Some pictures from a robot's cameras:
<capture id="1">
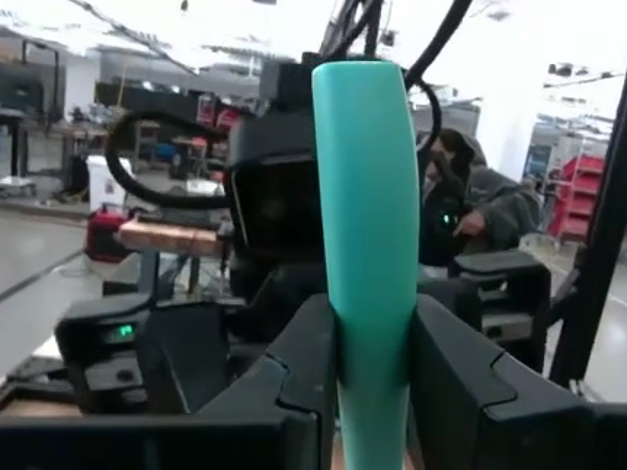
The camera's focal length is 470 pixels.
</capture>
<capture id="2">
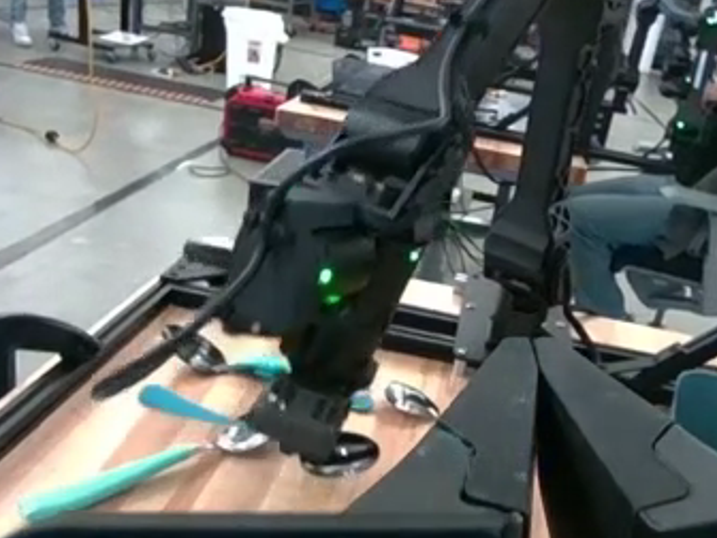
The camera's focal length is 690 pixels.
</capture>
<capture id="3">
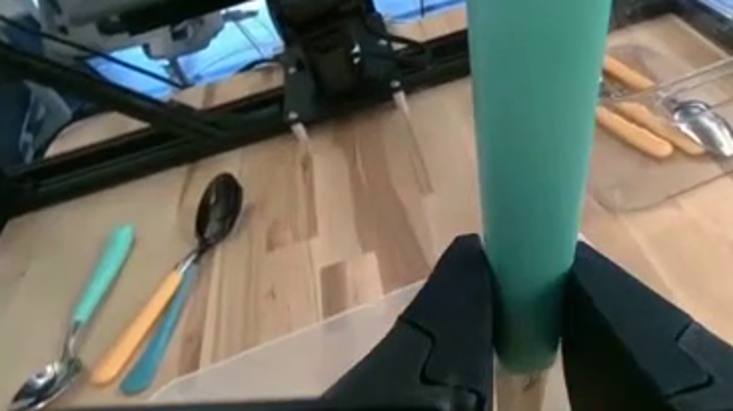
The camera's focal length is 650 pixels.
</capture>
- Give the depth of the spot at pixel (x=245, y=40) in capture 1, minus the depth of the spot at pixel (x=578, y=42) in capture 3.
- 188.0 inches
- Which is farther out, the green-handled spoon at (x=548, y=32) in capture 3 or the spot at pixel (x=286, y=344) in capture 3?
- the spot at pixel (x=286, y=344) in capture 3
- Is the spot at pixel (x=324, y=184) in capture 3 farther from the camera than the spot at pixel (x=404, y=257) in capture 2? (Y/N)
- Y
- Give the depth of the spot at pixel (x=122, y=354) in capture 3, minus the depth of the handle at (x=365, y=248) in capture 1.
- 16.3 inches
